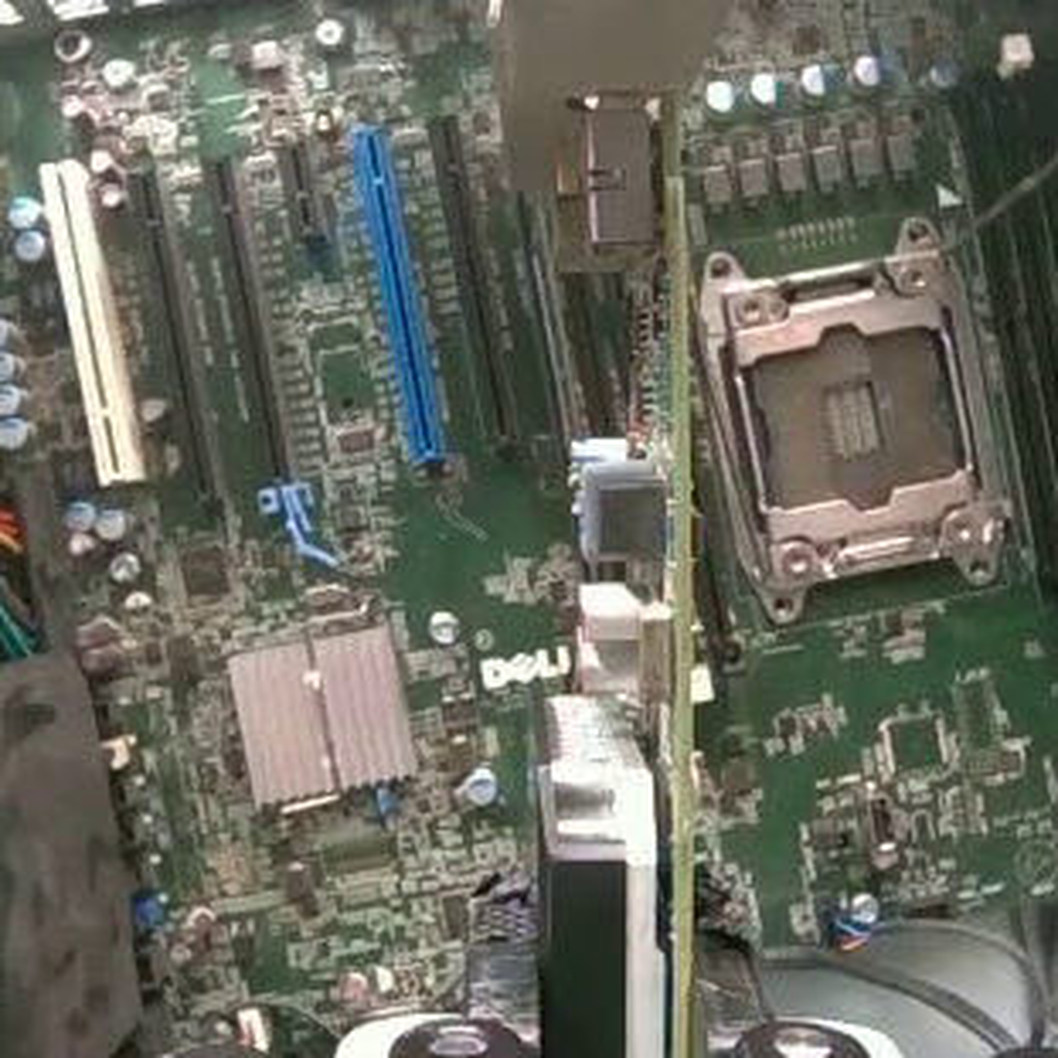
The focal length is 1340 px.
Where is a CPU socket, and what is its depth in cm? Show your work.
Position in the image: (841, 372)
Edge pixels: (821, 272), (878, 569)
Size in the image = √((878 - 821)² + (569 - 272)²) = 302 px
Physical size ≈ 8.3 cm
Depth = focal length × physical size / size in the image = 1340 × 8.3 / 302 = 36.8 cm
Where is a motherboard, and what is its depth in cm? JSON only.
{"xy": [307, 379], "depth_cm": 36.7}
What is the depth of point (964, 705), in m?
0.374
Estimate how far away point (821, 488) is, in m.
0.368
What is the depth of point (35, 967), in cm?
28.1
